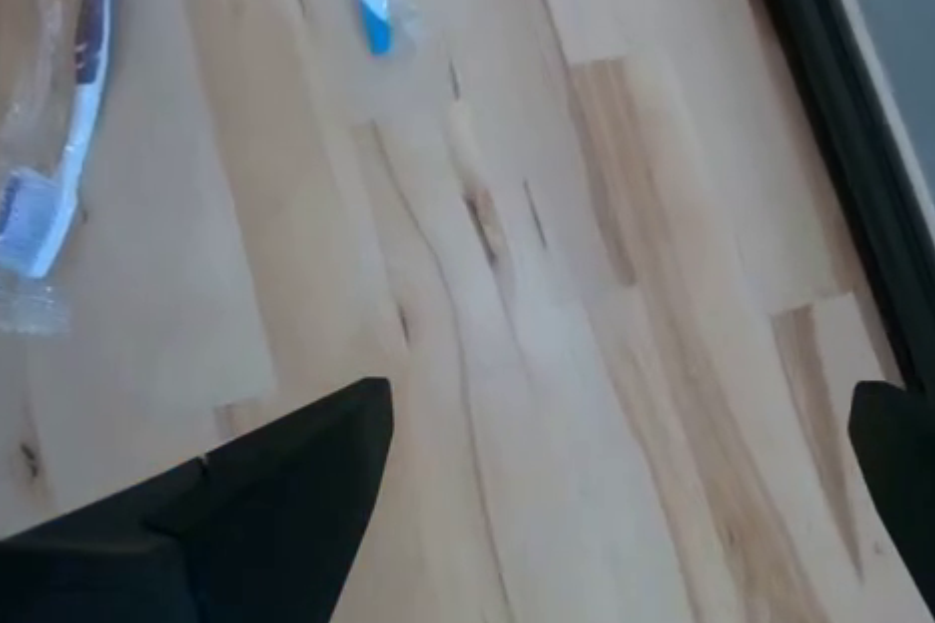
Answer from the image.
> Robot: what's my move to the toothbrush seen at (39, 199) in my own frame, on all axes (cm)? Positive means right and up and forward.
(-18.0, 1.2, 11.0)
